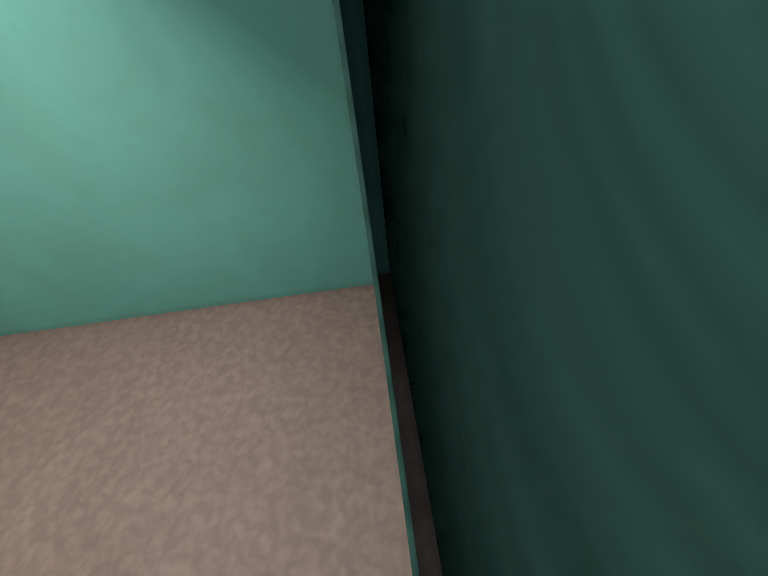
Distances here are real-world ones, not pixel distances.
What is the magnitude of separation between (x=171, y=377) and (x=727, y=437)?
2.126 metres

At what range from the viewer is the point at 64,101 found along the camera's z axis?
3.870ft

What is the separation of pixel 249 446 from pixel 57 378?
1.257 meters

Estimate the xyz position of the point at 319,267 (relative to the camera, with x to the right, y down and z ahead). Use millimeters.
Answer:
(-378, -120, 1926)

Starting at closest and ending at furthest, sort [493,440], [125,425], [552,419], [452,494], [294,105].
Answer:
[552,419] < [493,440] < [452,494] < [294,105] < [125,425]

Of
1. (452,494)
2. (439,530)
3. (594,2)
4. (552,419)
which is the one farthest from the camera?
(439,530)

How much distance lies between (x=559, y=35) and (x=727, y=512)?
0.518 ft

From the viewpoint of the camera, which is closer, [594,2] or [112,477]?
[594,2]

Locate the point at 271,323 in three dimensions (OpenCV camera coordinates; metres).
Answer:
(-0.667, 0.210, 1.946)

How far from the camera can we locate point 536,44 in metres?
0.138

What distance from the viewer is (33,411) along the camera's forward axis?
169.7 centimetres

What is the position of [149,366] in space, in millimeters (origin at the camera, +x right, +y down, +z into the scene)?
(-1299, 435, 1819)

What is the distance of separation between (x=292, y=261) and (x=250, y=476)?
1.065 metres

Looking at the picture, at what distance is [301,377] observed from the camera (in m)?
1.699

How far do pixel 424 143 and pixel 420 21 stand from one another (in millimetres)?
118

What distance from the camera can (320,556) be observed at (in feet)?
3.983

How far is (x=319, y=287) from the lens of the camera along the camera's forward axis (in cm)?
205.3

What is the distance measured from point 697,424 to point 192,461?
1.829 meters

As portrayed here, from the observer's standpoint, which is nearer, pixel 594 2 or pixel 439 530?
pixel 594 2

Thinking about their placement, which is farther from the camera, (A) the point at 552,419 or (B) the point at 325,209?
(B) the point at 325,209

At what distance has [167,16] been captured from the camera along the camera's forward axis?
41.05 inches

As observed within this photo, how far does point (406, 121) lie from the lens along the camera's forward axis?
52.8cm

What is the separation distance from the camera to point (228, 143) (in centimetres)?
135.1
